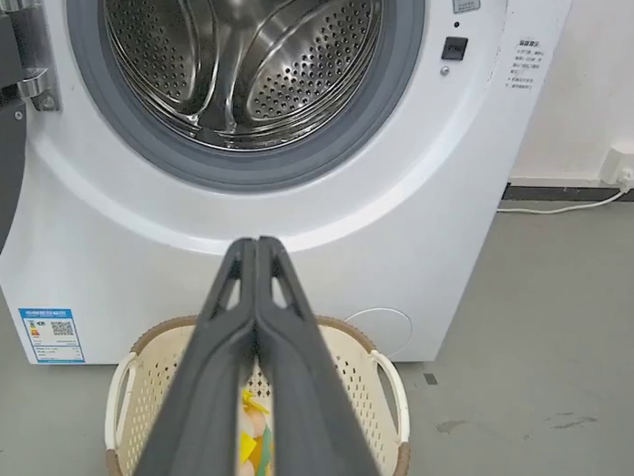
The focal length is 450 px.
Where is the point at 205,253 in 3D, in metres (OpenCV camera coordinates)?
(-0.138, 0.020, 0.528)

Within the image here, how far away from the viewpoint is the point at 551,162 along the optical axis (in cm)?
118.1

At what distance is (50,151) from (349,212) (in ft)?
1.122

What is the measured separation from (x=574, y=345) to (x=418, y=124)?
1.852ft

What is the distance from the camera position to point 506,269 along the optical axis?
987 mm

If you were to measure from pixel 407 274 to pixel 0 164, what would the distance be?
47.2 cm

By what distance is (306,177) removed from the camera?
510mm

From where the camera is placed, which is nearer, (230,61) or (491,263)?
(230,61)

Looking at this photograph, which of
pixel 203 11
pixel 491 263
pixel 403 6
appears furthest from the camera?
pixel 491 263

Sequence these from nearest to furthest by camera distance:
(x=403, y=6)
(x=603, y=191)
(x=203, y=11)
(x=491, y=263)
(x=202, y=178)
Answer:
(x=403, y=6) < (x=202, y=178) < (x=203, y=11) < (x=491, y=263) < (x=603, y=191)

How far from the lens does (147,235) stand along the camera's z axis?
1.651 ft

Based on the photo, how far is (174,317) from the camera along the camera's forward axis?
54.4 cm

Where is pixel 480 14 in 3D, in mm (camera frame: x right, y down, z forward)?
(156, -215, 436)

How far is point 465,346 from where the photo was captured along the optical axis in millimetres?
789

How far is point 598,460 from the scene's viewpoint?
0.643 meters

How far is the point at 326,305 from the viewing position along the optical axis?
23.73 inches

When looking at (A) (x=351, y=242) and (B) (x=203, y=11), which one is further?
(B) (x=203, y=11)

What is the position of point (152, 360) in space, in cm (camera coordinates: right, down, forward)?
(-20.4, 15.2, 52.9)

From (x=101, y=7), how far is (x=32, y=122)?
0.455ft

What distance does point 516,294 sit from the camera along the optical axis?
919 millimetres

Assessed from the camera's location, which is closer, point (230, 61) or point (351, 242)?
point (351, 242)

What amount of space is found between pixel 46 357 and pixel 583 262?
107.0 cm

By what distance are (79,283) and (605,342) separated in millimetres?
871
